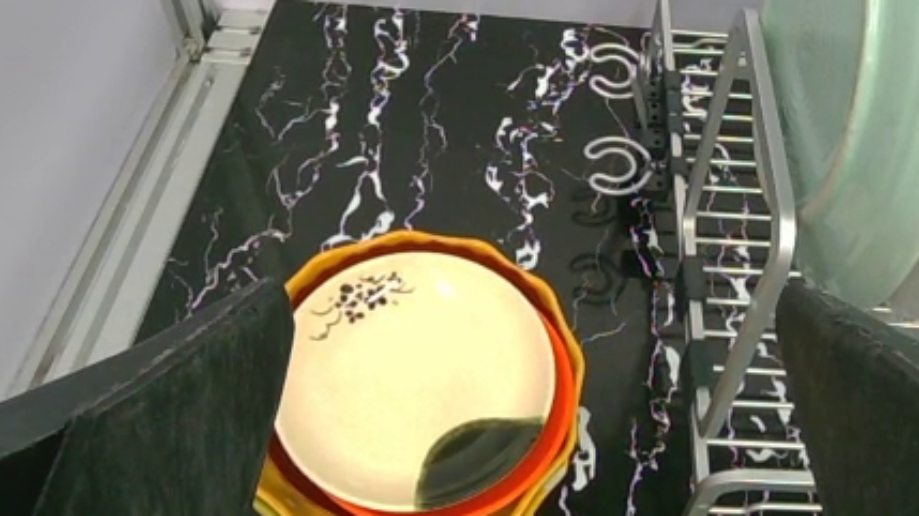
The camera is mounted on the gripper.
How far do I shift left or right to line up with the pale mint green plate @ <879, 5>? 0.101 meters right
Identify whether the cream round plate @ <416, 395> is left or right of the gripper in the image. left
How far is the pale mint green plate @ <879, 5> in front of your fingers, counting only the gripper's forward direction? roughly 0.128 meters
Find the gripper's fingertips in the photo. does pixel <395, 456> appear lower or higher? lower
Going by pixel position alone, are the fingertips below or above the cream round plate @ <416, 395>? above
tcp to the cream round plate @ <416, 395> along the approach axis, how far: roughly 0.131 meters
